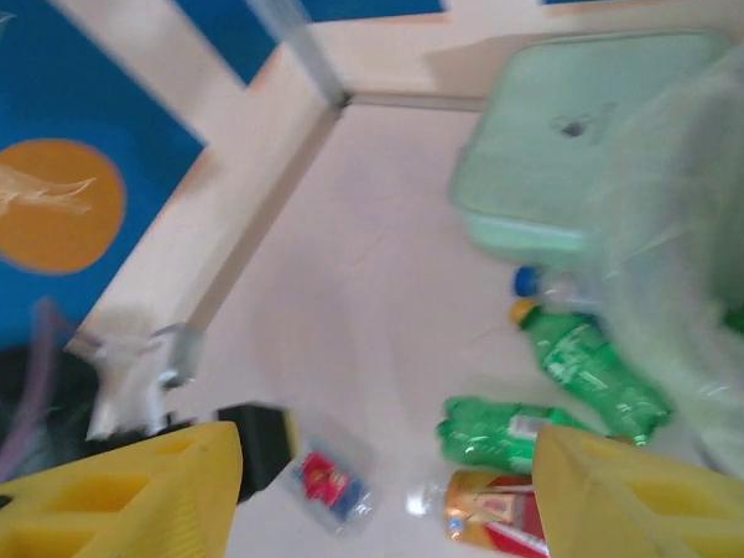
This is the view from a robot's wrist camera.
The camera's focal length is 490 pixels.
In the photo, the green bottle seen at (575, 353) is found to the right of the gripper.
Along the tool axis, the green bottle seen at (575, 353) sits beyond the tool tip by 271 millimetres.
